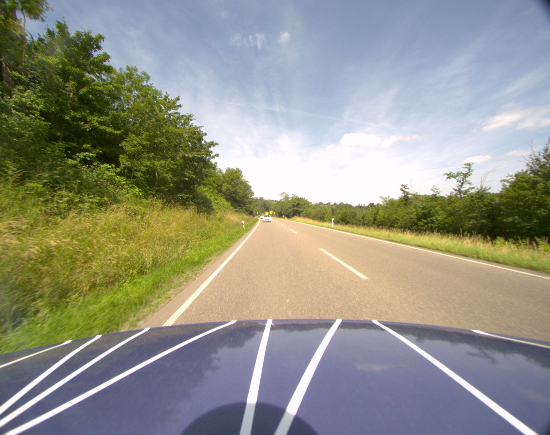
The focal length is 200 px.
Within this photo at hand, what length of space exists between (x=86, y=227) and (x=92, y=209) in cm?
183

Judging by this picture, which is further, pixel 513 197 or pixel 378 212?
pixel 378 212

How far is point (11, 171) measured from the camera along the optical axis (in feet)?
17.7

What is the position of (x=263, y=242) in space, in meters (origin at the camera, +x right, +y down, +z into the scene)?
(-0.69, 1.51, 12.28)

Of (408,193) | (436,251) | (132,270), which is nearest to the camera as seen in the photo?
(132,270)

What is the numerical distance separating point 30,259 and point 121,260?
169 cm

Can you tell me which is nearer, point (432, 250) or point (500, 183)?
point (432, 250)

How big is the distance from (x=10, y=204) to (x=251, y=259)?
6773 millimetres

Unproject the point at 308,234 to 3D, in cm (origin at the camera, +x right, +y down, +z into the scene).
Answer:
(275, 138, 1699)

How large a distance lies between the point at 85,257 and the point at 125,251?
841mm

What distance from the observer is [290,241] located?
42.5ft

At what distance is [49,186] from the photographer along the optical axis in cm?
621

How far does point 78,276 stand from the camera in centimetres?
446

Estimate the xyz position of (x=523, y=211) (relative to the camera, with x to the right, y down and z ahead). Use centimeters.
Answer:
(1804, -41, 1532)

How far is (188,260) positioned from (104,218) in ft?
10.3

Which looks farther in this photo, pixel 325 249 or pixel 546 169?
pixel 546 169

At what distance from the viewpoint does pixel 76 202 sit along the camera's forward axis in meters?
7.00

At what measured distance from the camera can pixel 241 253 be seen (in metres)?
9.12

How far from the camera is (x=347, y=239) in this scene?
44.4 ft

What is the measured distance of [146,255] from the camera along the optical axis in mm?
6593

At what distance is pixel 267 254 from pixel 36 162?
8464 millimetres

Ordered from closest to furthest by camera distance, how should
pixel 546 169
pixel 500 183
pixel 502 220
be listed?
pixel 546 169, pixel 502 220, pixel 500 183

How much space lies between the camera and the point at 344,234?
16.4 m
